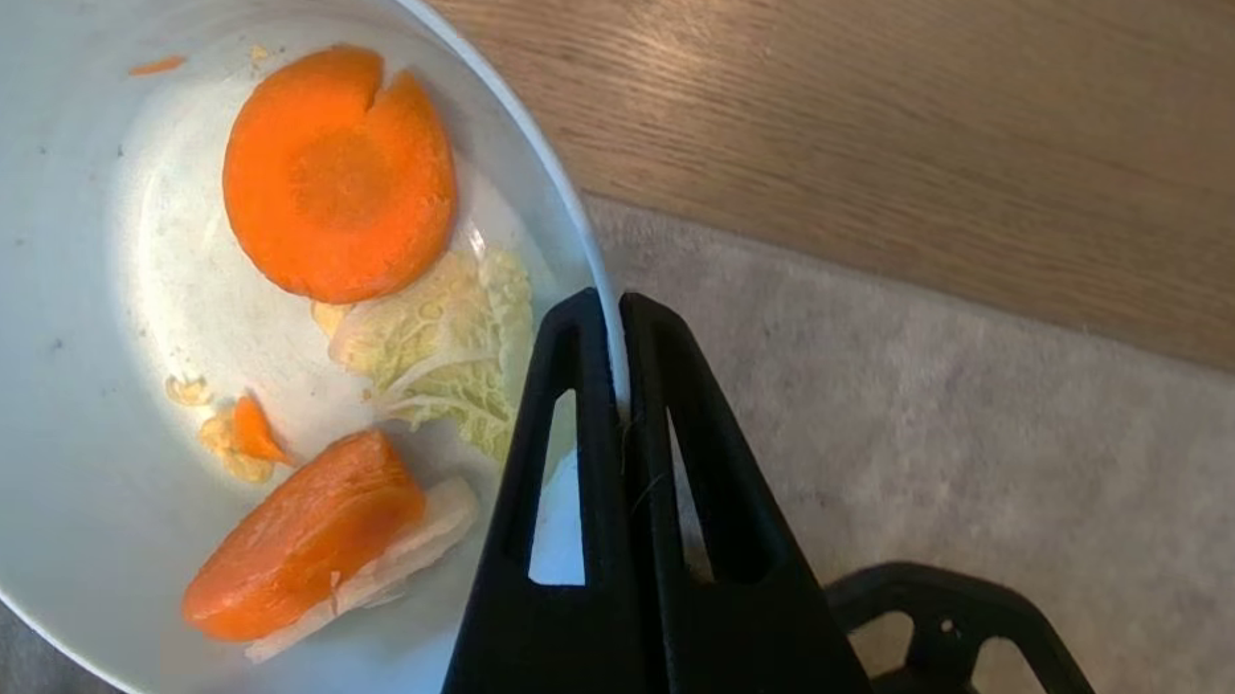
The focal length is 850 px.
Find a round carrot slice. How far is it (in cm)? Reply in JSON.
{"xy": [338, 158], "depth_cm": 14.0}
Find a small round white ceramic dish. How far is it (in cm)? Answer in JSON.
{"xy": [49, 281], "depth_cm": 14.9}
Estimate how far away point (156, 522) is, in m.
0.154
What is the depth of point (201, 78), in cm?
14.5
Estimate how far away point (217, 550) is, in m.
0.144
